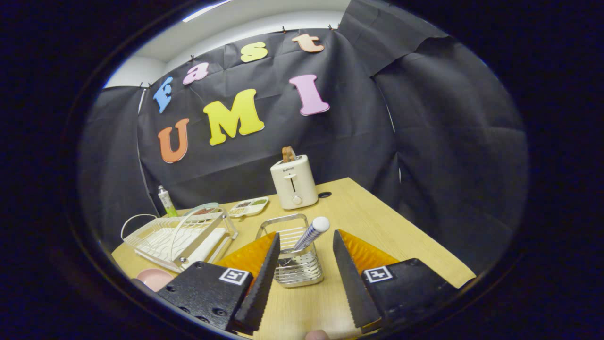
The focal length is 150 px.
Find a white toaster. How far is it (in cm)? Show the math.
Pixel: (292, 175)
Edges: (275, 188), (313, 178)
Size in the image = √((313 − 275)² + (188 − 178)²) = 39 px
Real size ≈ 11.6 cm
Distance from the camera = focal length × real size ÷ size in the image = 150 × 11.6 ÷ 39 = 44.6 cm
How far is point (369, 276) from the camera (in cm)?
5.9
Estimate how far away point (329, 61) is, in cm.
65.5
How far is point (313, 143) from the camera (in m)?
0.752
